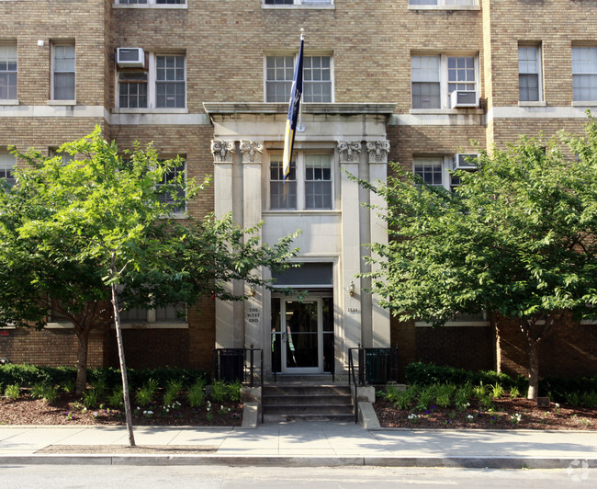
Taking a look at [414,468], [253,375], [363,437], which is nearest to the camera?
[414,468]

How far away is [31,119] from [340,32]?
31.3 feet

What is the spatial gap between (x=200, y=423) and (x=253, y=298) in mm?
4413

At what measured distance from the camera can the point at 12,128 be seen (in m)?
17.0

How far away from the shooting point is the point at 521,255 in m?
13.3

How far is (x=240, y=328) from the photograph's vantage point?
16.5 metres

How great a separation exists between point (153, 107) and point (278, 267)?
23.2 feet

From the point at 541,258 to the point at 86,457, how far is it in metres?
10.00

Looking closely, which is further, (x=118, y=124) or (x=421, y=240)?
(x=118, y=124)

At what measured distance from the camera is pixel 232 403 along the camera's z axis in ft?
46.7

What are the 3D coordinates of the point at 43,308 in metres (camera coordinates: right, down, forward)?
(-6.17, 1.55, 14.17)

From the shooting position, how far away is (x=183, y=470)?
9719 millimetres

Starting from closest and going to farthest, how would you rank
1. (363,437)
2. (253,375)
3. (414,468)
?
(414,468)
(363,437)
(253,375)

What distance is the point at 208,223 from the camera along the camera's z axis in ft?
46.6

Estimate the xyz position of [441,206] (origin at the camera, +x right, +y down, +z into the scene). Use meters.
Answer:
(3.53, -0.94, 14.47)

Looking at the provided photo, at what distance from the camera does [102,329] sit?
1652cm

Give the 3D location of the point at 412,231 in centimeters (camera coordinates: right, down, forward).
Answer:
(268, -31, 1370)

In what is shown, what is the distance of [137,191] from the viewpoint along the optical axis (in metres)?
10.9

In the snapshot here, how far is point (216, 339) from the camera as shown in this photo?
53.6 feet

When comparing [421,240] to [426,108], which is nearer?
[421,240]

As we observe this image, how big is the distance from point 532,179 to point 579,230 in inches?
58.5

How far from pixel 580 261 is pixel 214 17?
492 inches
